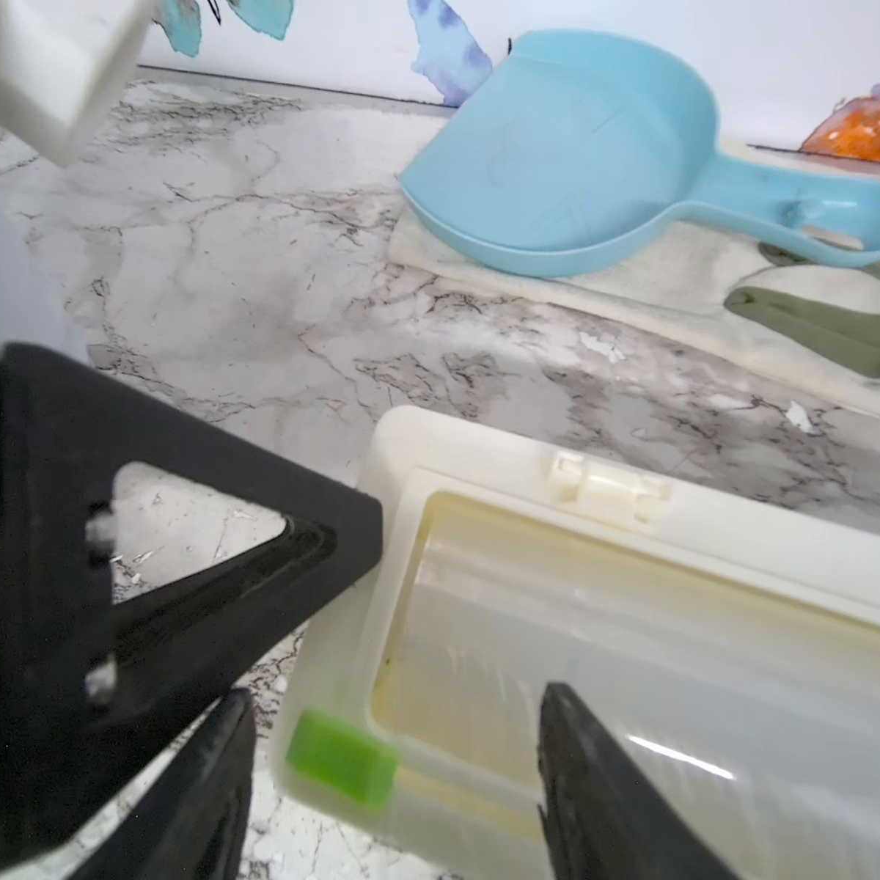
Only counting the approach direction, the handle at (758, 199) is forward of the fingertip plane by 166 mm.
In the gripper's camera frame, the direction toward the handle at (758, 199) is up.
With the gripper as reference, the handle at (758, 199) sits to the right.
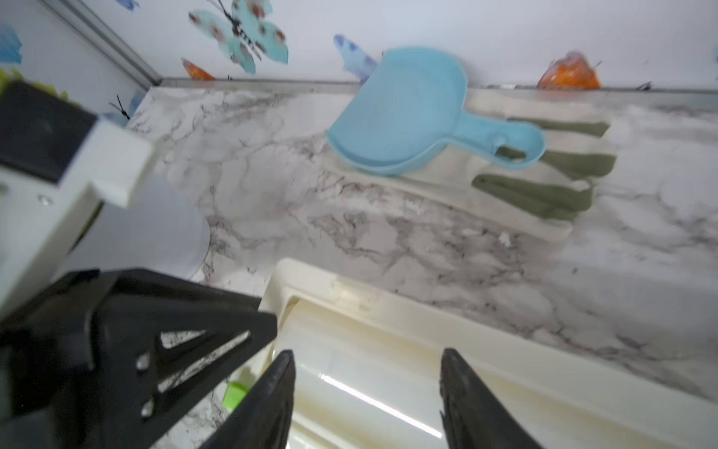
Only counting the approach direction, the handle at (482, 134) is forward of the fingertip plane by 163 mm.
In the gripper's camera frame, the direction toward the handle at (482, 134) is up.
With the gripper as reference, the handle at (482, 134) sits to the right.
